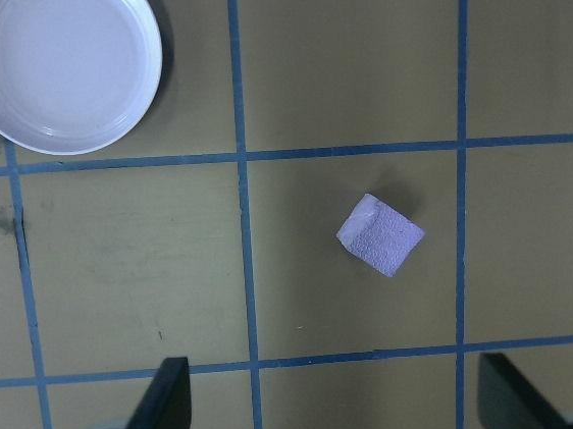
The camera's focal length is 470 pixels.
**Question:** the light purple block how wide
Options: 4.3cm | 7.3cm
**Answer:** 7.3cm

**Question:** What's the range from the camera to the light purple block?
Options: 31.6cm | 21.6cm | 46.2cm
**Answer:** 46.2cm

